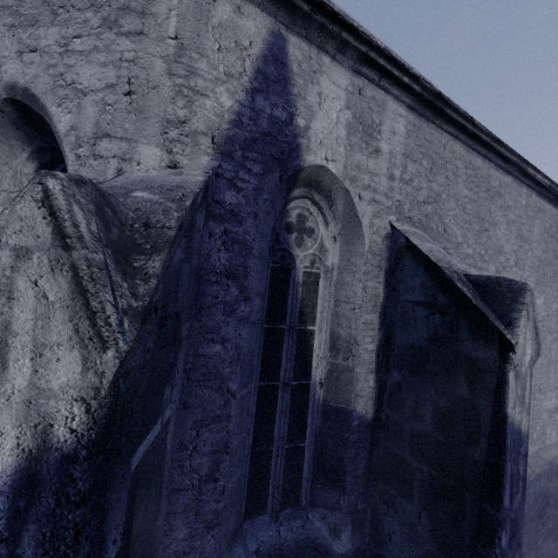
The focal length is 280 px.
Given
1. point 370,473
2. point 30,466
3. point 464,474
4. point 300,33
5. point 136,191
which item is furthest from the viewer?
point 370,473

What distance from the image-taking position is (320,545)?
2.85 m

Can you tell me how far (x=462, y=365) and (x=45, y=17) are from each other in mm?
4517

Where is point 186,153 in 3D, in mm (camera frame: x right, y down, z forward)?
(-708, -954, 2127)

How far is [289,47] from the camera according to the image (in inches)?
101

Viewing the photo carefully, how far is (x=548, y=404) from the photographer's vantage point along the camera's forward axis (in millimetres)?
5777

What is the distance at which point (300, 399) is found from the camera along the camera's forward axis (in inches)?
117

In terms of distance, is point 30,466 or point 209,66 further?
point 209,66

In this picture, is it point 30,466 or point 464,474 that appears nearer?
point 30,466

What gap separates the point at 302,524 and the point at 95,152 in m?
3.91

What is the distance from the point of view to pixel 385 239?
3.25 meters

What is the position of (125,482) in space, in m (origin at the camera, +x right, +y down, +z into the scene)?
(-0.66, 0.87, 1.20)

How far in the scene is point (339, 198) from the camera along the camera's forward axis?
3010 millimetres

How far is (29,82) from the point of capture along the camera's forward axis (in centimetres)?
218

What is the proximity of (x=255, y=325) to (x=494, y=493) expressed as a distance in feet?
7.74

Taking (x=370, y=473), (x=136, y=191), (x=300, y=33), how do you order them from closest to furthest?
(x=136, y=191), (x=300, y=33), (x=370, y=473)

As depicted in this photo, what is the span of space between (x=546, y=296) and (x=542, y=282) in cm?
36

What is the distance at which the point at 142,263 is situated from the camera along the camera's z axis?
3.89 ft

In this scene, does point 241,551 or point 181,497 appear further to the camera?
point 241,551

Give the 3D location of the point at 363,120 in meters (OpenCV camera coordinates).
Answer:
(0.92, -1.73, 3.05)

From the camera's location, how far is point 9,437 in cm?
88

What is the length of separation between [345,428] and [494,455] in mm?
1283

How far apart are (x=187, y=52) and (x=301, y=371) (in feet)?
9.86
